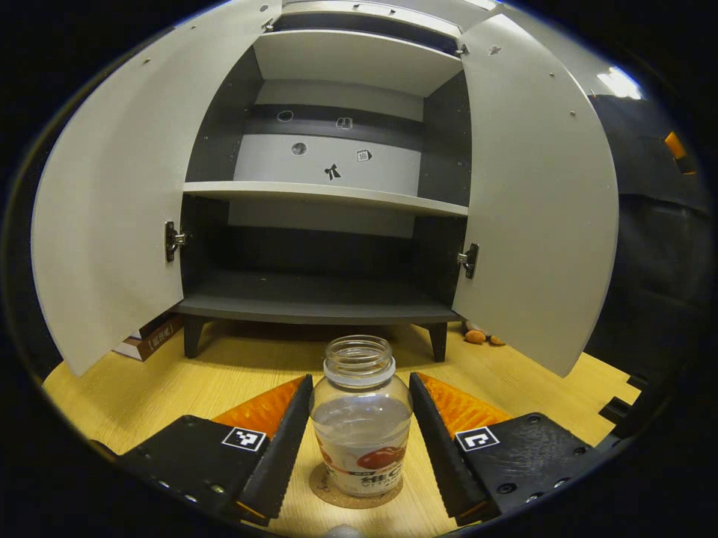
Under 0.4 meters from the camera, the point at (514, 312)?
Yes.
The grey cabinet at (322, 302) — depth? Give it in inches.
14.7 inches.
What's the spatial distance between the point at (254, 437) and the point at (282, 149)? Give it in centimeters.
60.4 centimeters.
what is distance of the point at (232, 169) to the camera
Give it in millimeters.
464 millimeters.
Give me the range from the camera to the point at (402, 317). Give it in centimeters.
35.2 centimeters.
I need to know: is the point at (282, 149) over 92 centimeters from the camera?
No.
